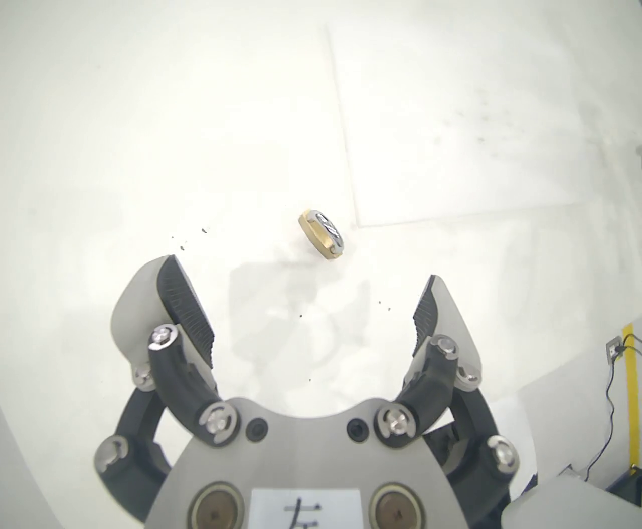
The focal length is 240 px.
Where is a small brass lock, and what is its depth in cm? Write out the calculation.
Location: (322, 236)
Edges: (306, 210), (338, 257)
Size in the image = √((338 - 306)² + (257 - 210)²) = 57 px
Actual size ≈ 4.5 cm
Depth = focal length · actual size / size in the image = 240 · 4.5 / 57 = 18.9 cm
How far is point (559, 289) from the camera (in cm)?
27.2
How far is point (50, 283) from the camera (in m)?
0.196
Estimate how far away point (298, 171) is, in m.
0.222
